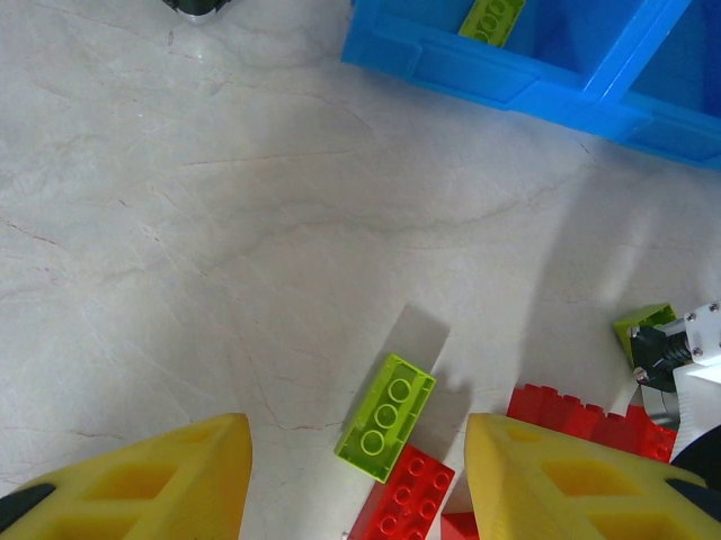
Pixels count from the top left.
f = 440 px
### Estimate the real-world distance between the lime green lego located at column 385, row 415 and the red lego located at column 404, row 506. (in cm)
4.7

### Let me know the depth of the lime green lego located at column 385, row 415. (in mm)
247

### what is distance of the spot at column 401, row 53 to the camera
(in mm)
249

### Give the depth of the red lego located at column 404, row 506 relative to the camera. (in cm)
23.2

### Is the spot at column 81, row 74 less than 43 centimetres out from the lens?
yes

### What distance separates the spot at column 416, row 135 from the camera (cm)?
29.3

